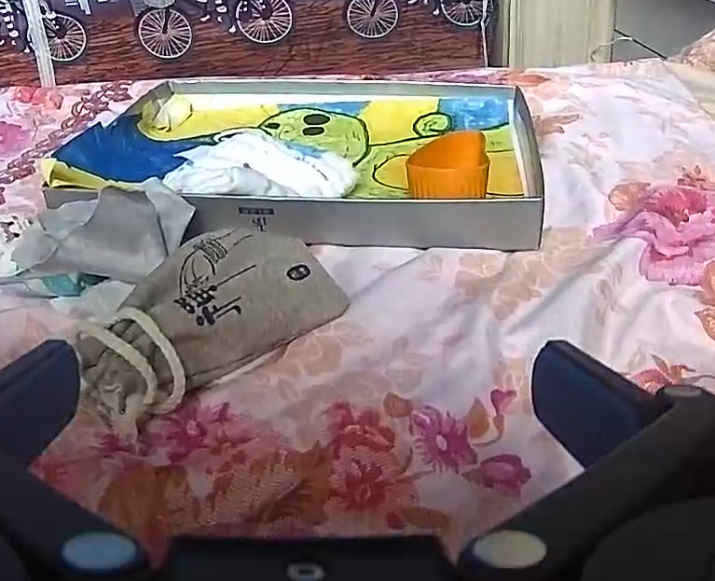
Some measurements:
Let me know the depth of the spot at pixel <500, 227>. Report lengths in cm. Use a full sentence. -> The depth at the spot at pixel <500, 227> is 40.3 centimetres.
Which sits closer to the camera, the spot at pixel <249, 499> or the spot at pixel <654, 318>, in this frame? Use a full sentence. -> Comparing how far the spot at pixel <249, 499> and the spot at pixel <654, 318> are from the camera, the nearer is the spot at pixel <249, 499>.
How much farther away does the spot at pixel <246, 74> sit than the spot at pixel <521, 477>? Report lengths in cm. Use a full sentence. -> Relative to the spot at pixel <521, 477>, the spot at pixel <246, 74> is further back by 94.4 centimetres.
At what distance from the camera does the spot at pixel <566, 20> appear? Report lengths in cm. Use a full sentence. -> The estimated depth of the spot at pixel <566, 20> from the camera is 126.3 centimetres.
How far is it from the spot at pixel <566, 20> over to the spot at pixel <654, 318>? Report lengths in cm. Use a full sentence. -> Measured point to point, the spot at pixel <566, 20> and the spot at pixel <654, 318> are 108.9 centimetres apart.
